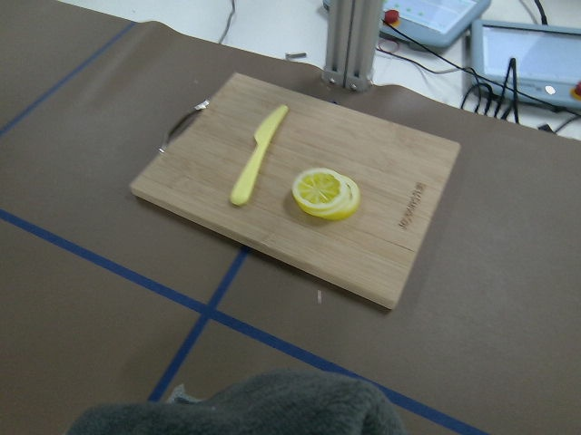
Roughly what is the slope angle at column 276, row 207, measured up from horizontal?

1°.

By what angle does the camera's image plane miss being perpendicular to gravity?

34°.

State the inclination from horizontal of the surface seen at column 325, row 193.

1°.

